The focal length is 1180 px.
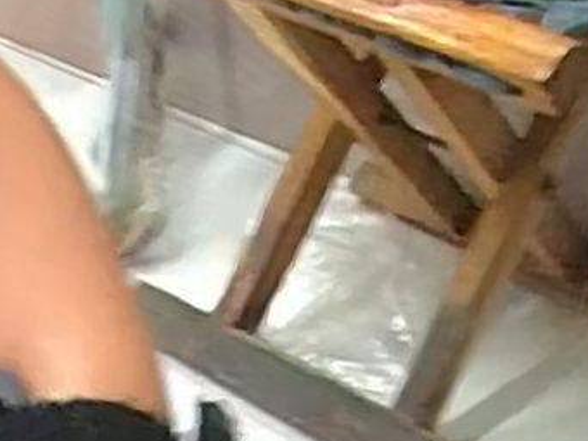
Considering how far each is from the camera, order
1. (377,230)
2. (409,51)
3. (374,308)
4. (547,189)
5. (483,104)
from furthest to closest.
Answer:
(377,230)
(374,308)
(547,189)
(483,104)
(409,51)

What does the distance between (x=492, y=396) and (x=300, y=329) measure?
125 millimetres

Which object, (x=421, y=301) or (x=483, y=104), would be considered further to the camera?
(x=421, y=301)

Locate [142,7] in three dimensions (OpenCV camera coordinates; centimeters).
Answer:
(-10.9, -15.5, 88.6)

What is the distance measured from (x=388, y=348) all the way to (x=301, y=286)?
0.273 ft

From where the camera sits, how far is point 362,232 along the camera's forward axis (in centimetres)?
78.7

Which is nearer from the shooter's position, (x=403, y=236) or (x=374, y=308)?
(x=374, y=308)

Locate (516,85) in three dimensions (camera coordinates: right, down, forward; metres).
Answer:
(0.085, -0.052, 0.449)

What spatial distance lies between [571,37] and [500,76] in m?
0.031

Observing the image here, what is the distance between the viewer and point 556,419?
643 mm

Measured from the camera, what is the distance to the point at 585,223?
27.48 inches

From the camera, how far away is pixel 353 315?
72.0 cm

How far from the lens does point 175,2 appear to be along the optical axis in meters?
0.851

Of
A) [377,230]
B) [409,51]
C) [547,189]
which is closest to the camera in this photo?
[409,51]

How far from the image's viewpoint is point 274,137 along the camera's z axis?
908mm

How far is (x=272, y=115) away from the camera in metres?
0.881

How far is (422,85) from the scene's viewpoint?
21.13 inches

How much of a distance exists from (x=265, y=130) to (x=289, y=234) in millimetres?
200

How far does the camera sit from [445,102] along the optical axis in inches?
21.52

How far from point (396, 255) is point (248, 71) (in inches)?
7.25

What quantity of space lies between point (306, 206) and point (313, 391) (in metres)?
0.136

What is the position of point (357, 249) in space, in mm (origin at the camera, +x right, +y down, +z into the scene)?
(41, 19, 765)

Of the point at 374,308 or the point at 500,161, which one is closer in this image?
the point at 500,161
